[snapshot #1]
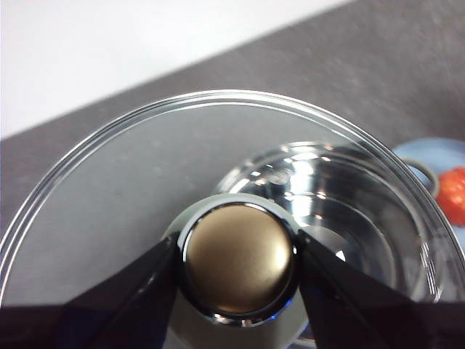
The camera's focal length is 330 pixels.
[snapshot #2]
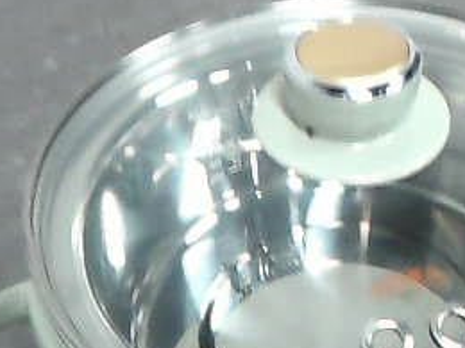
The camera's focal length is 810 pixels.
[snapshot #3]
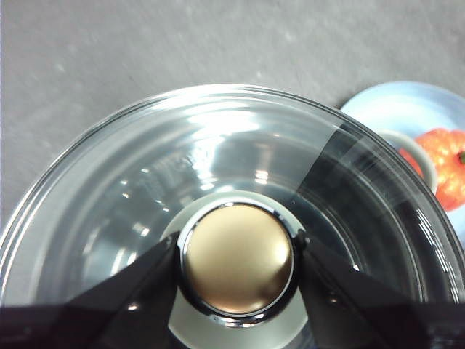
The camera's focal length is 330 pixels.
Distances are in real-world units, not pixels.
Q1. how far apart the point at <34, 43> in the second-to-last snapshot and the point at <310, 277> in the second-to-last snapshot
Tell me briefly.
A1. approx 321 millimetres

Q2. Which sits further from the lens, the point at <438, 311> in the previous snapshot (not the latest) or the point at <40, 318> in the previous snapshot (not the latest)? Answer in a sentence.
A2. My answer is the point at <438, 311> in the previous snapshot (not the latest).

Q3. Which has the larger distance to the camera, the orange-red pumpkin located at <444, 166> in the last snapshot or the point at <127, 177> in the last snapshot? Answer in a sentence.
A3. The orange-red pumpkin located at <444, 166> in the last snapshot is more distant.

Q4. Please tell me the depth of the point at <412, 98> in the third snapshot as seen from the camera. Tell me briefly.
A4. Roughly 400 millimetres.

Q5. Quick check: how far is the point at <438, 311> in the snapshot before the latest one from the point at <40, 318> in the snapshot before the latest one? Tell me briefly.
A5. Approximately 205 millimetres.

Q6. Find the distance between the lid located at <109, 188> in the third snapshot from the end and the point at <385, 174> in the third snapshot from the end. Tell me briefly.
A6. About 492 millimetres, straight-line.

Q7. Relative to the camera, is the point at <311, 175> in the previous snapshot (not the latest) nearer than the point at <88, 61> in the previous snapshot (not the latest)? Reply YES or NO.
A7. YES.

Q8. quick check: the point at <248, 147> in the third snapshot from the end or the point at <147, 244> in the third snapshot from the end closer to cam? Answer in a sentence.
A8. It looks like the point at <147, 244> in the third snapshot from the end is nearer.

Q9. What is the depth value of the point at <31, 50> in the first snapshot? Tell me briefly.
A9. 625 millimetres.

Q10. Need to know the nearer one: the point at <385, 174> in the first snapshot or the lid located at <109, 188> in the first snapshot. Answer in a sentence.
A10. The point at <385, 174> in the first snapshot is closer.

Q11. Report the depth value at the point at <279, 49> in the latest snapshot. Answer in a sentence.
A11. The point at <279, 49> in the latest snapshot sits about 436 millimetres away.

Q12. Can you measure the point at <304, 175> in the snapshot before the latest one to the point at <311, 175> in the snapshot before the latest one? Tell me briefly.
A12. Straight line: 7 millimetres.

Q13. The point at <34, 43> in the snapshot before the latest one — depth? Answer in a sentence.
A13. It's about 645 millimetres away.

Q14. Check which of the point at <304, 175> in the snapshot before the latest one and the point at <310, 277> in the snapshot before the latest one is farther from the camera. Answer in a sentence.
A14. The point at <310, 277> in the snapshot before the latest one is the more distant one.

